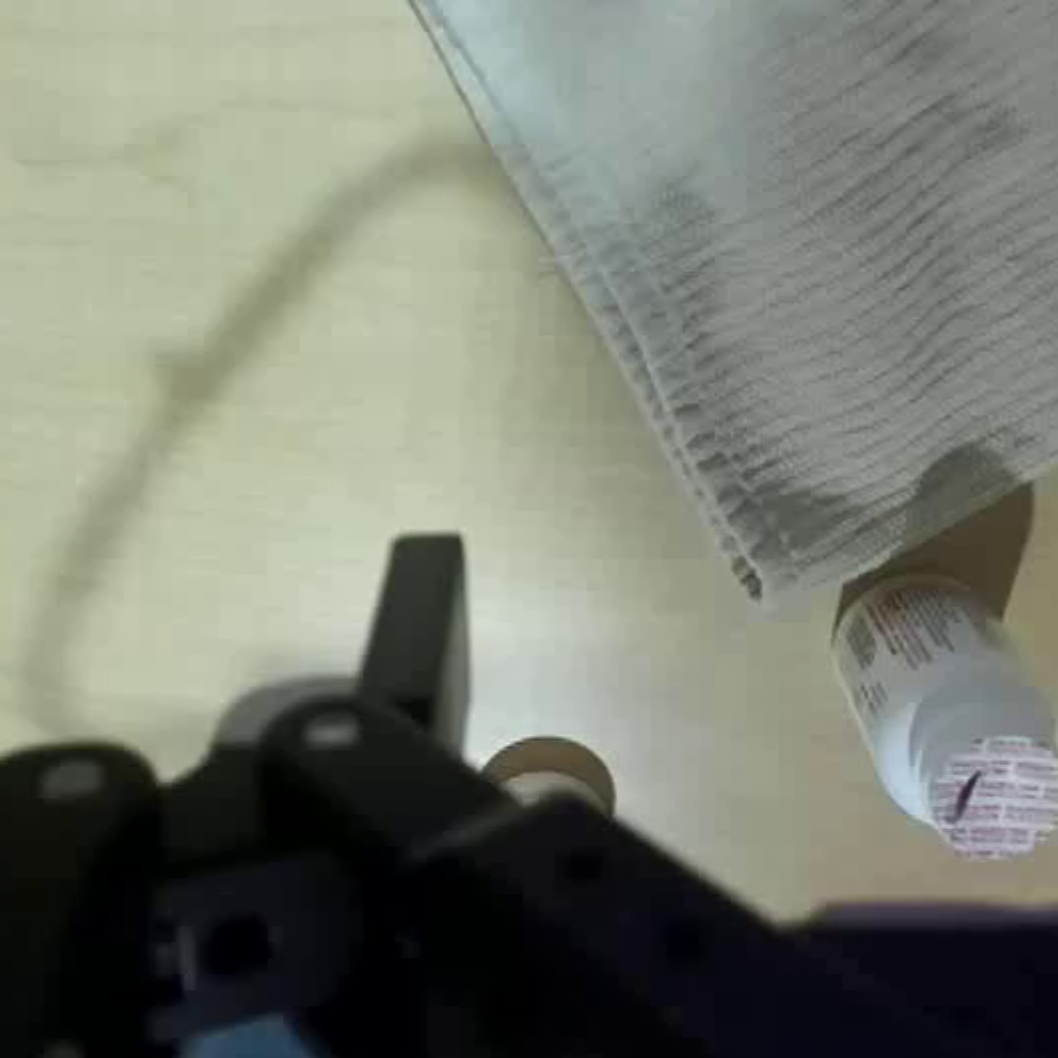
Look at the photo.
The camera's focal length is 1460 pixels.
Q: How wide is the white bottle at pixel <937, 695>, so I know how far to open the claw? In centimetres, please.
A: 4.9 cm.
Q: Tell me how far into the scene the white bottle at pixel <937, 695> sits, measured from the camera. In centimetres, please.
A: 38.0 cm.
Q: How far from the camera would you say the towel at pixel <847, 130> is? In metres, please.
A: 0.385 m.
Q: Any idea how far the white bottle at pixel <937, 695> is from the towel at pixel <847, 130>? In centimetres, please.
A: 15.0 cm.
